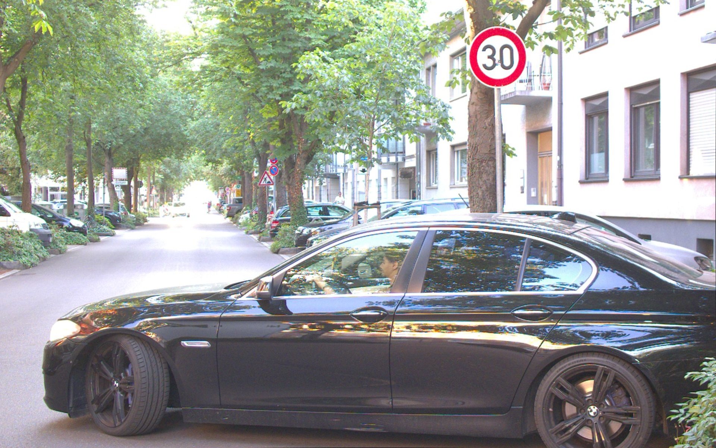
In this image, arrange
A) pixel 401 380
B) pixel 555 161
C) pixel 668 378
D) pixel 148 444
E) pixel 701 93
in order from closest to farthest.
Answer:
pixel 668 378, pixel 401 380, pixel 148 444, pixel 701 93, pixel 555 161

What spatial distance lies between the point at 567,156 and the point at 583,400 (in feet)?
83.1

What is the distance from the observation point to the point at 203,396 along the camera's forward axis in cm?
788

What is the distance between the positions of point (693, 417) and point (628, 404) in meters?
0.62

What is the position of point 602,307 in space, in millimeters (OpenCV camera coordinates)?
(1398, 494, 7242)

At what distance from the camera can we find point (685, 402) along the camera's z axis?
7.15 metres

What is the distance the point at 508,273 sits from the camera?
7.61m

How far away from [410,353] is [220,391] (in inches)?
49.7

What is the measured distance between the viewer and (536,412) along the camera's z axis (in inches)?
293

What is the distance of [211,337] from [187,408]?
0.70 metres

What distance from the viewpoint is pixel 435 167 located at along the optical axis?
5188cm

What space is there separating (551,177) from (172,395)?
92.0 ft

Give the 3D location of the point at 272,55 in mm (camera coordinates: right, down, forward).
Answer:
(-2652, -5146, 40478)

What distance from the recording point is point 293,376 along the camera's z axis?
25.4 ft

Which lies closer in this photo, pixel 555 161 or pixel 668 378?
pixel 668 378

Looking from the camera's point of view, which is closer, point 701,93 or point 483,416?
point 483,416

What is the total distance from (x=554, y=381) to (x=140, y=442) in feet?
8.65

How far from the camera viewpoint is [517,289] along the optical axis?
9007mm

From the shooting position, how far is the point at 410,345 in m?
7.52

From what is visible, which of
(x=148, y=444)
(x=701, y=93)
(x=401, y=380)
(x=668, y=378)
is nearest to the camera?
(x=668, y=378)

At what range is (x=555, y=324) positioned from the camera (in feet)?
23.9

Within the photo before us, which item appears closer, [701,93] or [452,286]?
[452,286]

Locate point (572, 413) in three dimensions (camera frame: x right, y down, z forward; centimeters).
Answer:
(127, 112, 745)
